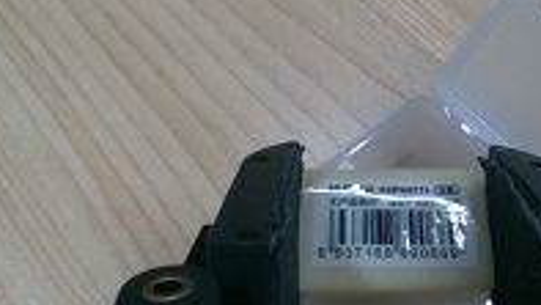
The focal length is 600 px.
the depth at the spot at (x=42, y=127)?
15.2 cm.
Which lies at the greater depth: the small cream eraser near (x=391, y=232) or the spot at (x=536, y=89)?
The spot at (x=536, y=89).
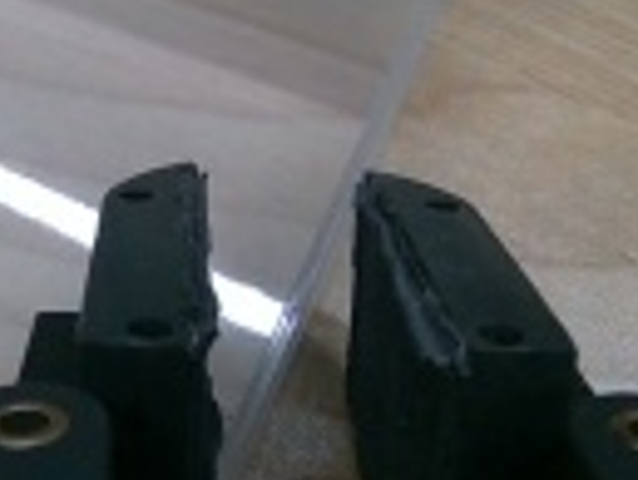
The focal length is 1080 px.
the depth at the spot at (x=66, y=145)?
12.4 cm.
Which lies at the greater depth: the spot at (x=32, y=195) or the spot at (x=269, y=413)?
The spot at (x=32, y=195).
